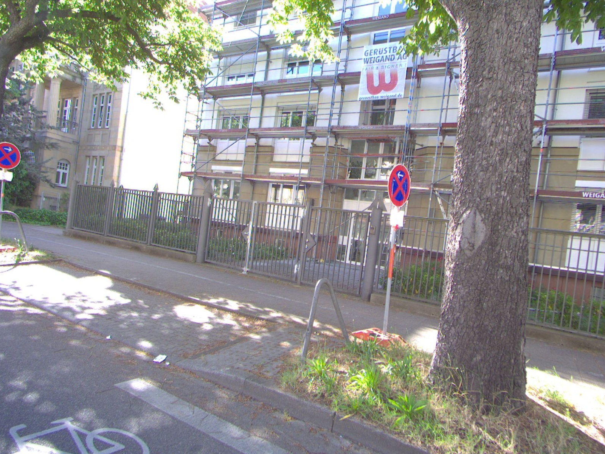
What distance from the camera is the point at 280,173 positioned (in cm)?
1732

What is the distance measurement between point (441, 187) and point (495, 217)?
9811mm

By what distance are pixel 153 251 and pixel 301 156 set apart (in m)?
6.63

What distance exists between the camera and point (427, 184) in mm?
13298

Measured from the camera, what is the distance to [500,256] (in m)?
3.09

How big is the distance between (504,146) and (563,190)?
10348mm

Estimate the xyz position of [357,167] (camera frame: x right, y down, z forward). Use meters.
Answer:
(2.51, -2.59, 16.86)

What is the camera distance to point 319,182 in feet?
48.8

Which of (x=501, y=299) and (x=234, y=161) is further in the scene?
(x=234, y=161)

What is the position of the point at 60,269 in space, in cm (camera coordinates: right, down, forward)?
(-547, 93, 879)

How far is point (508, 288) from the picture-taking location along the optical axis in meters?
3.04

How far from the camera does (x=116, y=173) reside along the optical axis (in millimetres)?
24503

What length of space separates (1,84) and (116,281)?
6.33 m

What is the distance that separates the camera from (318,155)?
16234 millimetres

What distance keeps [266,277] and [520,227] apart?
25.6ft

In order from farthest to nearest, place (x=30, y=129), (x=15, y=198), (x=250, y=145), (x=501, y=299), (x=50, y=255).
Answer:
1. (x=15, y=198)
2. (x=30, y=129)
3. (x=250, y=145)
4. (x=50, y=255)
5. (x=501, y=299)

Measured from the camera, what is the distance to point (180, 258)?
11.6 metres

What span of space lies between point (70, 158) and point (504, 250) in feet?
96.9

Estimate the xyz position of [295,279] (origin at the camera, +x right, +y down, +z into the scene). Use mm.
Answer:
(-162, 1299, 9501)

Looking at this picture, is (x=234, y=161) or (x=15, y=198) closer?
(x=234, y=161)

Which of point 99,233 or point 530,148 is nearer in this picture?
point 530,148

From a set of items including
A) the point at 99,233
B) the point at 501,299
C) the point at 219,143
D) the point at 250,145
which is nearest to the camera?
the point at 501,299

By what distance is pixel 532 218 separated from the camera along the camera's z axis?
3.15 m
